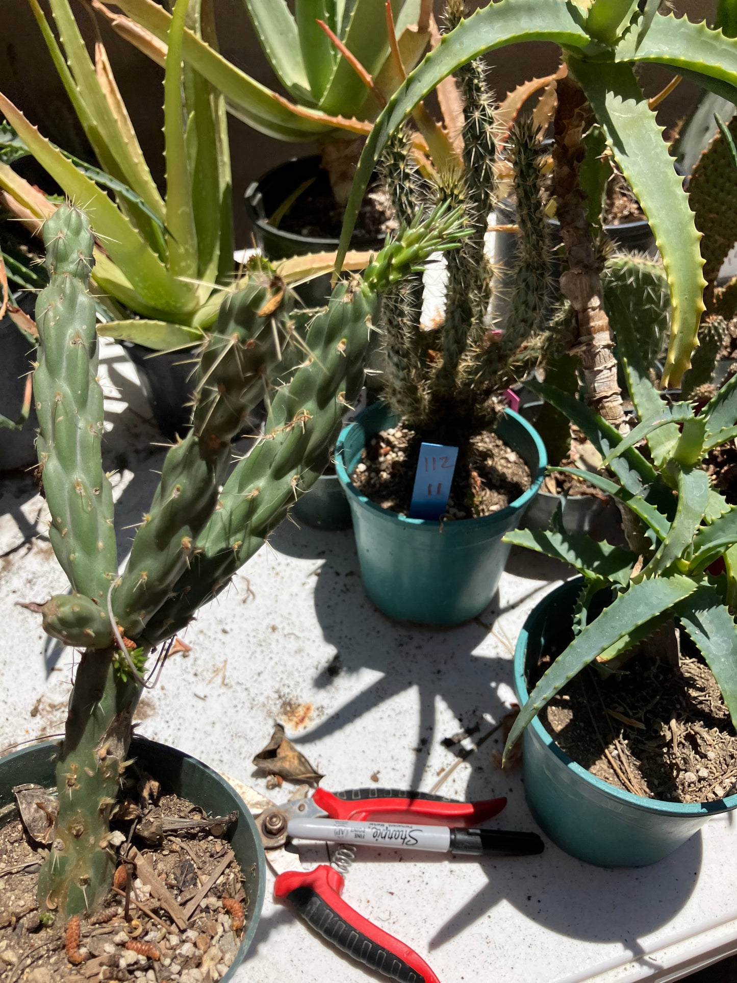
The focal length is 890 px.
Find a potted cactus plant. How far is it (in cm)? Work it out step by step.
Pixel: (454, 387)
Endpoints: (425, 619), (459, 9)
Size in pixels = sqrt((459 - 425)**2 + (619 - 9)**2) = 611 px
True size ~ 35.2 cm
Distance from the camera = focal length * true size / size in pixels = 890 * 35.2 / 611 = 51.3 cm
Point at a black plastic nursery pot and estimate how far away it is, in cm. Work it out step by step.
Pixel: (281, 238)
Endpoints: (275, 167), (316, 305)
Size in pixels = sqrt((316 - 275)**2 + (305 - 167)**2) = 144 px
True size ~ 11.0 cm
Distance from the camera = focal length * true size / size in pixels = 890 * 11.0 / 144 = 68.0 cm
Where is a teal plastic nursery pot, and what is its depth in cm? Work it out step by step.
Pixel: (426, 545)
Endpoints: (415, 621), (506, 411)
Size in pixels = sqrt((506 - 415)**2 + (621 - 411)**2) = 229 px
True size ~ 13.7 cm
Distance from the camera = focal length * true size / size in pixels = 890 * 13.7 / 229 = 53.2 cm
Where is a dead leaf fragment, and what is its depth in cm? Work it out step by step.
Pixel: (285, 760)
Endpoints: (265, 746), (316, 782)
Size in pixels = sqrt((316 - 265)**2 + (782 - 746)**2) = 62 px
True size ~ 3.5 cm
Distance from the camera = focal length * true size / size in pixels = 890 * 3.5 / 62 = 50.2 cm
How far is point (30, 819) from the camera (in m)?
0.41
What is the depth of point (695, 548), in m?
0.40
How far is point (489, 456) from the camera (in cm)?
57.2
